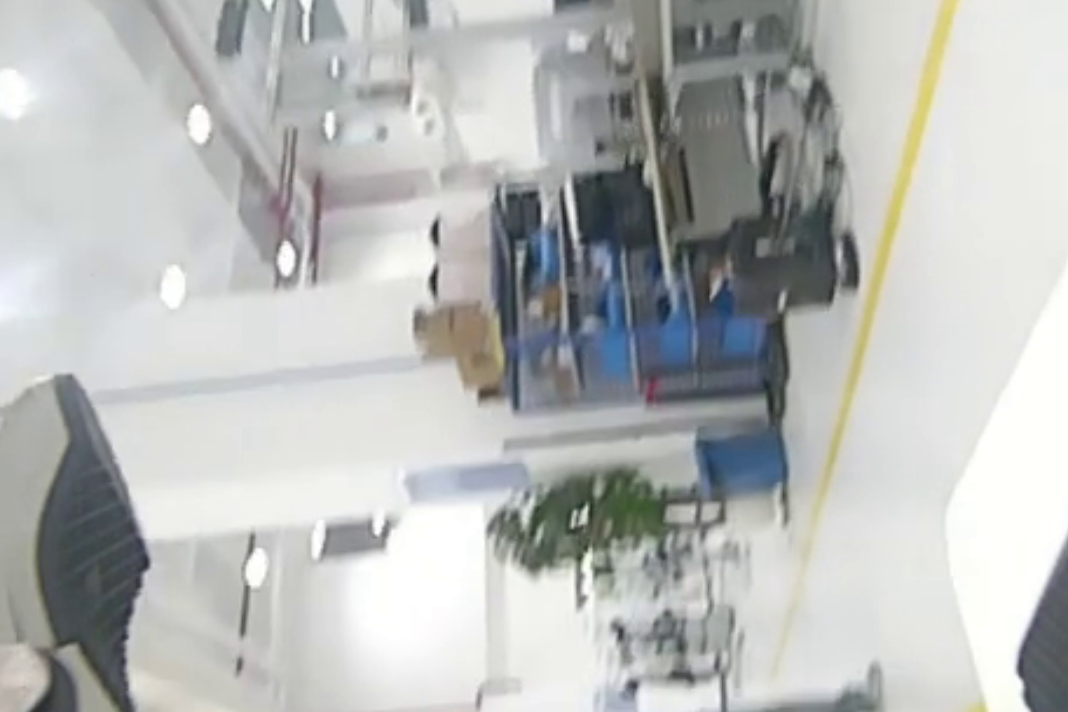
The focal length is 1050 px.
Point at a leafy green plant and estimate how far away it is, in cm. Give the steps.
Location: (560, 521)
Edge pixels: (492, 545), (664, 492)
Span in pixels = √((664 - 492)² + (545 - 492)²) = 180 px
Physical span ≈ 113.9 cm
Depth = focal length × physical span / span in pixels = 1050 × 113.9 / 180 = 664.4 cm
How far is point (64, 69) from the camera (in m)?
6.35
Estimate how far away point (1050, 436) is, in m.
0.61
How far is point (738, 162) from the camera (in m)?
4.72
